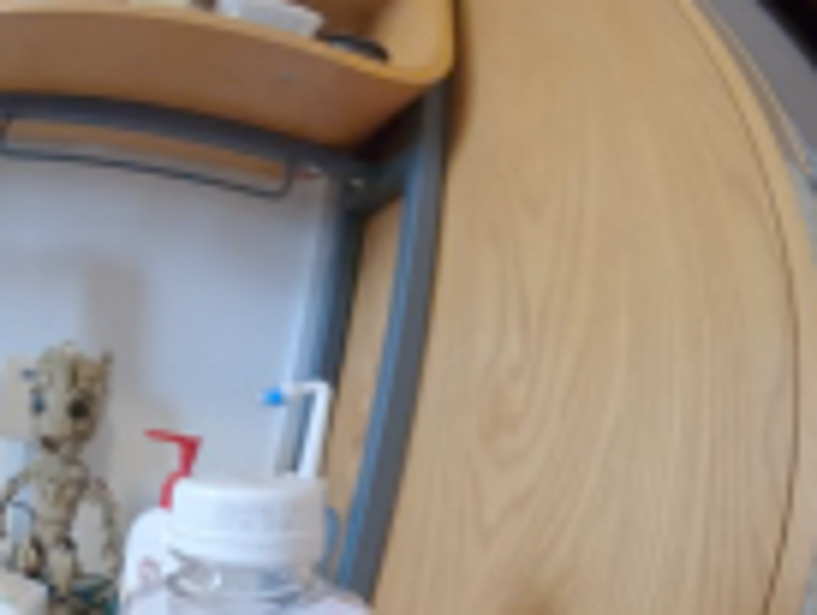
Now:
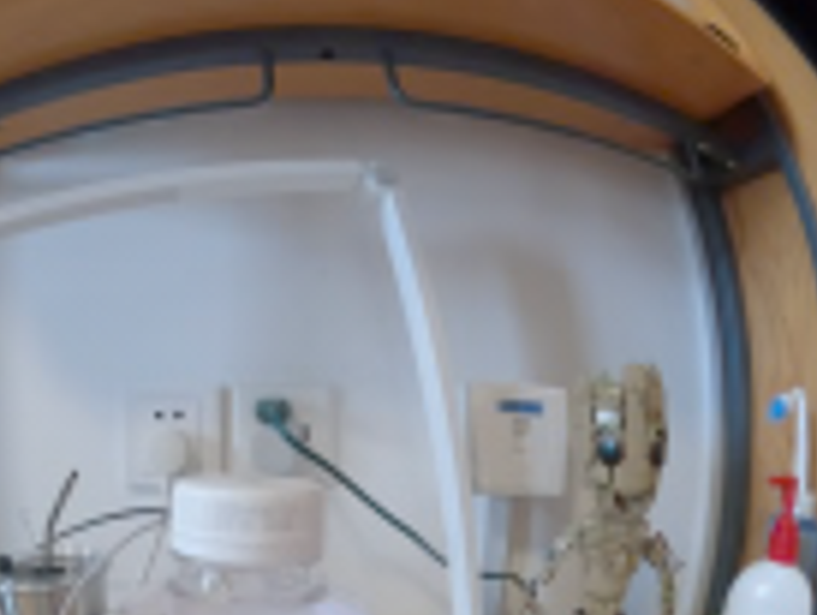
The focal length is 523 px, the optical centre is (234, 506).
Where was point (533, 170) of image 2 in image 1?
[149, 196]
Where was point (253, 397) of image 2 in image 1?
out of view
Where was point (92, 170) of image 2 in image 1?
out of view
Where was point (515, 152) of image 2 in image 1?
[139, 181]
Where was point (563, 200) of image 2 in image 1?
[167, 222]
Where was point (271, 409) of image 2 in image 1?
out of view
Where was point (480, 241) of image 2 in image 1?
[70, 253]
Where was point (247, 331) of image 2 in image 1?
out of view
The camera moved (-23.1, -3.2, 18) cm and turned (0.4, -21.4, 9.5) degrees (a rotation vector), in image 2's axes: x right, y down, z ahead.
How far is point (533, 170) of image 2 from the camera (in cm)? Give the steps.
In image 1: (149, 196)
Lens distortion: too large to triangulate
Estimated depth ≈ 33.8 cm
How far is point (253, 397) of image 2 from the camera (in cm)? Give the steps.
In image 1: out of view, so can't triangulate
Estimated depth ≈ 40.9 cm
